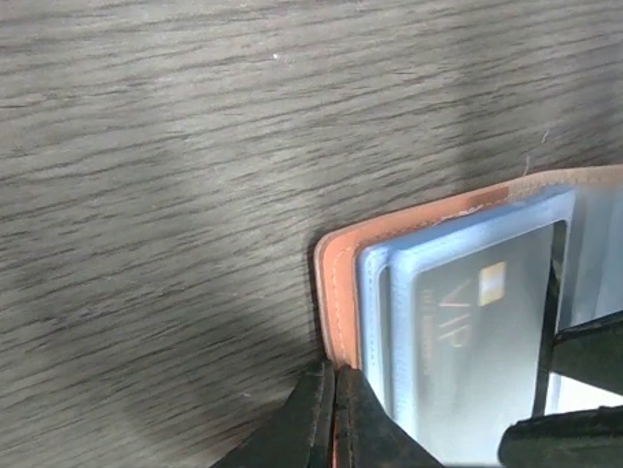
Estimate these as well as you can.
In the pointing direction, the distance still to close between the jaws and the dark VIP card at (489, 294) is 1 inch.
